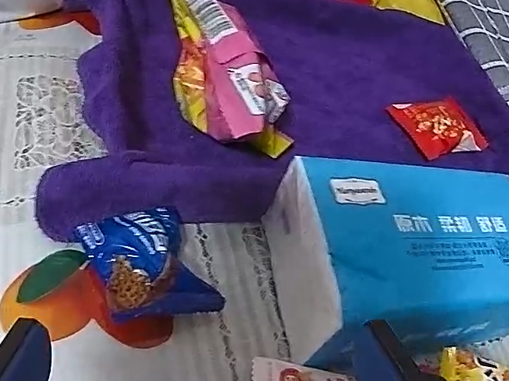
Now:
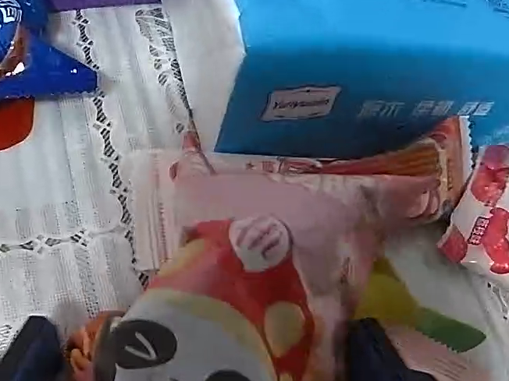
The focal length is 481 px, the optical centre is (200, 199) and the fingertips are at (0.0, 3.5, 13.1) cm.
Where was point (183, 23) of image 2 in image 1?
[283, 257]
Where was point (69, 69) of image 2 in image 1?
[203, 293]
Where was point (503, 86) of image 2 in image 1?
[500, 313]
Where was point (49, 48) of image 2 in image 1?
[190, 275]
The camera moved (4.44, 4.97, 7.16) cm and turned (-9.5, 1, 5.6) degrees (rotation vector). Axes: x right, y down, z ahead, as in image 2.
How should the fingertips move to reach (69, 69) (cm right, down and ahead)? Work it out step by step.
In image 1: (203, 293)
Lens distortion: small
With the camera's turn undone = (203, 293) rotated by (9.5, -1, -5.6) degrees = (200, 212)
Parallax in y = 212 - 69 = 143 px
Pixels from centre = 212 - 199 = 13 px
Depth = (focal length * move down - pixels from centre * move ahead) / parallax = (481 * 4.97 - 13 * 7.16) / 143 = (2390.57 - 93.08) / 143 = 2297.49 / 143 = 16.1 cm
Right of the camera ≈ -4.6 cm
Down from the camera ≈ -4.6 cm
From the fingertips = (right, down, depth) - fingertips = (-4.6, -4.6, 16.1) - (0.0, 3.5, 13.1) = (-4.6, -8.1, 3.0) cm
Is that point where the fingertips would close? no
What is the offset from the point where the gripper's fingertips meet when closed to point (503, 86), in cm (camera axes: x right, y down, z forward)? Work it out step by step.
In image 1: (500, 313)
Lens distortion: too large to triangulate
Depth by eye ≈ 14.6 cm
Right of the camera ≈ 11.0 cm
Down from the camera ≈ -4.1 cm
From the fingertips = (right, down, depth) - fingertips = (11.0, -4.1, 14.6) - (0.0, 3.5, 13.1) = (11.0, -7.6, 1.5) cm
Is that point where the fingertips would close? no
